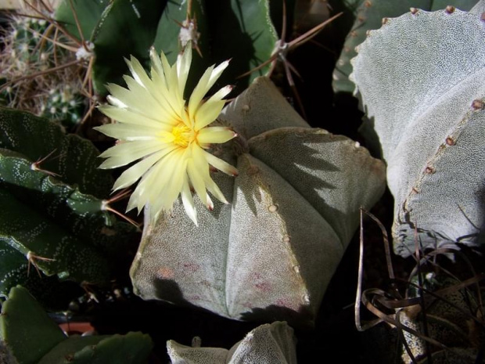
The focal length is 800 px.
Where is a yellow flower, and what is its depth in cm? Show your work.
Pixel: (167, 135)
Opposite edges: (162, 52), (170, 209)
Size in pixels = √((170 − 162)² + (209 − 52)²) = 157 px
Actual size ≈ 5.6 cm
Depth = focal length × actual size ÷ size in pixels = 800 × 5.6 ÷ 157 = 28.5 cm
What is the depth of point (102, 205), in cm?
33.6
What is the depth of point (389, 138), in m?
0.350
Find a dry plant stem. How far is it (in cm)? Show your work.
Pixel: (360, 284)
Opposite edges: (361, 207), (363, 329)
Size in pixels = √((363 − 361)² + (329 − 207)²) = 122 px
Actual size ≈ 4.4 cm
Depth = focal length × actual size ÷ size in pixels = 800 × 4.4 ÷ 122 = 28.9 cm
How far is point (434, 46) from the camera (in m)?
0.318
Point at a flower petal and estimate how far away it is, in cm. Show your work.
Pixel: (133, 117)
Opposite edges: (98, 108), (171, 128)
Size in pixels = √((171 − 98)² + (128 − 108)²) = 76 px
Actual size ≈ 2.8 cm
Depth = focal length × actual size ÷ size in pixels = 800 × 2.8 ÷ 76 = 29.5 cm
